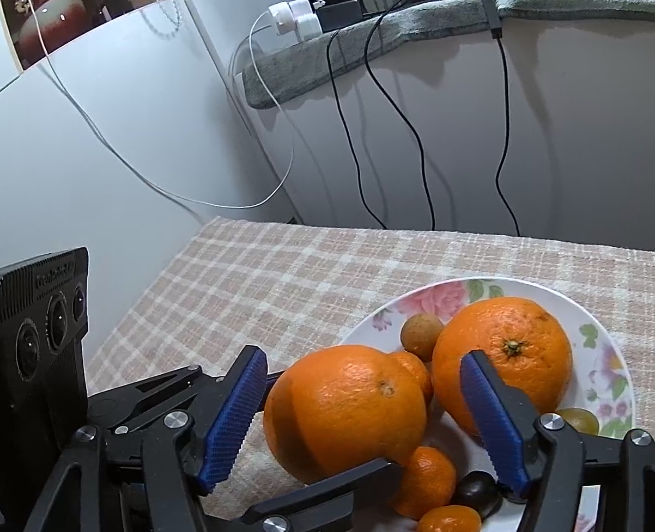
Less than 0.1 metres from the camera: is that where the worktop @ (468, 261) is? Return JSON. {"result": false}
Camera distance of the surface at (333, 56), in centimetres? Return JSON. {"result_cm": 38.8}
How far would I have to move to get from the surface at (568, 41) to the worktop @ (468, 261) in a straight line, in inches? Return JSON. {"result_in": 10.5}
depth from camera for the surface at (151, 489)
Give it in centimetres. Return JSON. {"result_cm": 5.0}
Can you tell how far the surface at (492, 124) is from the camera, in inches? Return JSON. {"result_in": 13.8}
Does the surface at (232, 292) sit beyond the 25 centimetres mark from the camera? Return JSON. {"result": true}
